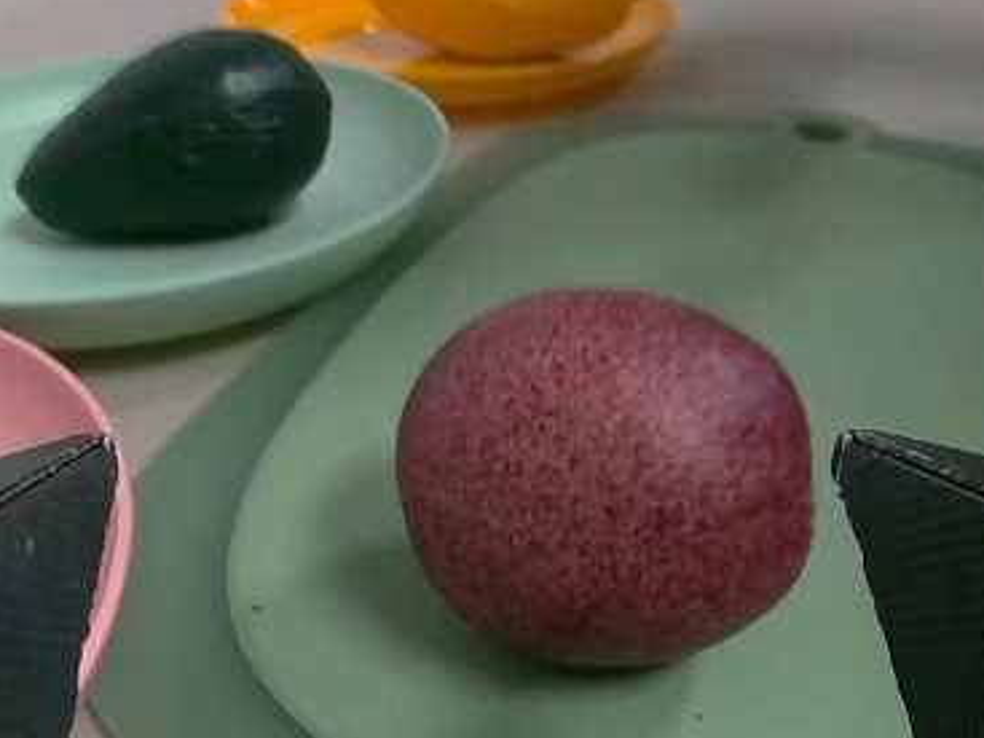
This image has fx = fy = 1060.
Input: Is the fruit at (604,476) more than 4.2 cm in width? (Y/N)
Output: Y
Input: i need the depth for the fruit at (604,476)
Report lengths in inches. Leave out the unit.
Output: 5.6
